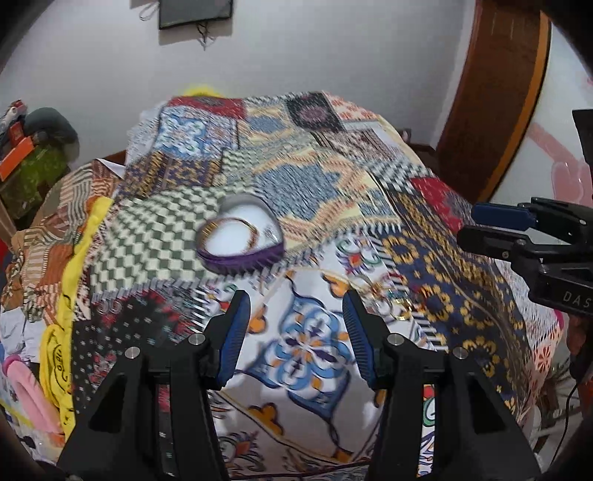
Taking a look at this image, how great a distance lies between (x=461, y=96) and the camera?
1316 mm

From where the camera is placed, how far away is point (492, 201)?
3.019 ft

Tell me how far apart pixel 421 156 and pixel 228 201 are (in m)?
2.158

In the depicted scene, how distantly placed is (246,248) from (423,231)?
0.722ft

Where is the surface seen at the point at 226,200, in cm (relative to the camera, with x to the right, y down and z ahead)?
(-8.8, -4.7, 27.1)

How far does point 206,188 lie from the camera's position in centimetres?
35.5

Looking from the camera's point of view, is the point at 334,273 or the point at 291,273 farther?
the point at 291,273

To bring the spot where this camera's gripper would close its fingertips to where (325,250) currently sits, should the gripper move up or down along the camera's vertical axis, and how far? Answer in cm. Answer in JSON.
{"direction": "up", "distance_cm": 2.3}

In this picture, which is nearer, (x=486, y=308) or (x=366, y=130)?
(x=486, y=308)

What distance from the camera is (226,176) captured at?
39.9 centimetres

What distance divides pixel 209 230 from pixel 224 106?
561mm

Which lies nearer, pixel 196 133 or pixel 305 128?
pixel 196 133

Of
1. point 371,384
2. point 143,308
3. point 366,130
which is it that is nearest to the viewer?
point 371,384

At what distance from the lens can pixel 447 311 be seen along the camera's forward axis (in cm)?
16.9

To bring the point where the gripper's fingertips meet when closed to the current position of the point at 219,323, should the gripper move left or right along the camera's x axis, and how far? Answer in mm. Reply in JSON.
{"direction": "left", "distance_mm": 32}

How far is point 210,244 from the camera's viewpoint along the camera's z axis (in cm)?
23.9

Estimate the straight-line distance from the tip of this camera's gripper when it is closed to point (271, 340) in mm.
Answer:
83

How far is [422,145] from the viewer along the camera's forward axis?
1.886 meters

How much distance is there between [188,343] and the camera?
7.1cm

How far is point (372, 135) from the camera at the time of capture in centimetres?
59.8

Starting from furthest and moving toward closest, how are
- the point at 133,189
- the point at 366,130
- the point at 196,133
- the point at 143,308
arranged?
the point at 366,130 > the point at 196,133 > the point at 133,189 > the point at 143,308

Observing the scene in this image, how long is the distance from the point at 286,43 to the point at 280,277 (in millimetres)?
1391

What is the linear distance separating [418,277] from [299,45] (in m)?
1.434

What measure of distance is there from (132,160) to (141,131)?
8.3 centimetres

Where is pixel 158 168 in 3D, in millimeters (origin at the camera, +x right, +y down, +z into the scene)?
(-269, -136, 369)

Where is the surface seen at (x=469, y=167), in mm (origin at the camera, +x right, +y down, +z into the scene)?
(1454, -602, 1445)

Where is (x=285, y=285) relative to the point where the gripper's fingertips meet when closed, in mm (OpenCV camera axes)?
(-12, 14, 100)
